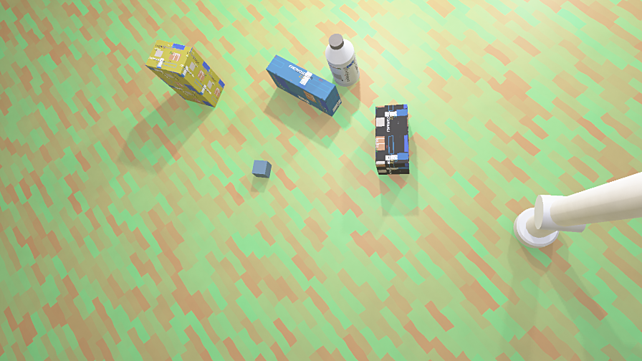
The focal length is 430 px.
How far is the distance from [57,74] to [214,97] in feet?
1.69

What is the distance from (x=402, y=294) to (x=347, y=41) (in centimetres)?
53.6

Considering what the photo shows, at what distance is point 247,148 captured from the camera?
1.00 meters

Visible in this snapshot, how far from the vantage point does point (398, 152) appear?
84.5 cm

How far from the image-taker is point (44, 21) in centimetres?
126.4

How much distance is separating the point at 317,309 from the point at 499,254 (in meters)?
0.38

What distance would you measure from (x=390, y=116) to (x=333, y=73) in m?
0.18

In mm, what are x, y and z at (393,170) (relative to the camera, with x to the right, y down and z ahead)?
(152, -20, 887)

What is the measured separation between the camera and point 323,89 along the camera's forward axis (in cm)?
90.8

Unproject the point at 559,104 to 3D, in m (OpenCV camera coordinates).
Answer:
(0.493, -0.156, 0.878)

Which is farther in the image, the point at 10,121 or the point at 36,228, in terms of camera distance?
the point at 10,121

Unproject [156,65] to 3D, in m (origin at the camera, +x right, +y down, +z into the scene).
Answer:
(-0.354, -0.248, 0.916)

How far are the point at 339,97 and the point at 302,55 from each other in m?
0.17

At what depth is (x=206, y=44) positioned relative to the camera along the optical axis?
3.650 ft

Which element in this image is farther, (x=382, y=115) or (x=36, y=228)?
(x=36, y=228)

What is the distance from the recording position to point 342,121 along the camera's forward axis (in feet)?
3.19

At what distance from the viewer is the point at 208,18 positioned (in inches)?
44.67

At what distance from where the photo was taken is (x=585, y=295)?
776 millimetres

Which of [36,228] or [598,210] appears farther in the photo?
[36,228]

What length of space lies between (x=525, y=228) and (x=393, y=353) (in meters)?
0.34

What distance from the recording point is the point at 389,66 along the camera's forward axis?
38.74 inches

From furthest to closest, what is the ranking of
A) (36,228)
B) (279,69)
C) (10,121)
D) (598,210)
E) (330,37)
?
(10,121), (36,228), (279,69), (330,37), (598,210)

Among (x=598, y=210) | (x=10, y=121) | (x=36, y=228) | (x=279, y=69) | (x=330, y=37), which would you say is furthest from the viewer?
(x=10, y=121)
